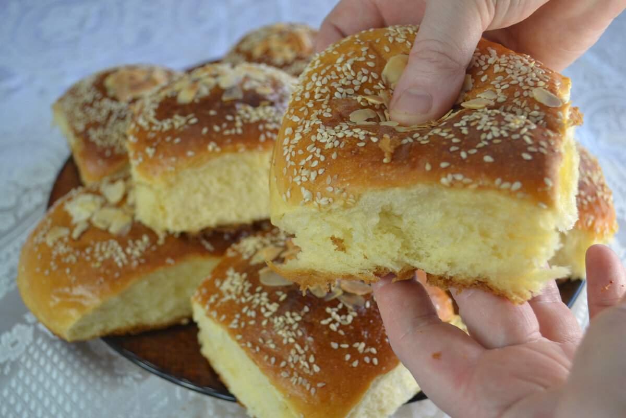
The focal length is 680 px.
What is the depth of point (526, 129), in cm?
21.4
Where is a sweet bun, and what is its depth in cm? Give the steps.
Location: (425, 171)
Edge pixels: (272, 161), (575, 181)
Apparent size = √((575 - 272)² + (181 - 161)²) = 304 px
True size ≈ 10.0 cm
Distance from the camera = focal length · true size / apparent size = 680 · 10.0 / 304 = 22.4 cm
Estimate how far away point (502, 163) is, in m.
0.207
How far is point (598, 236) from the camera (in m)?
0.306
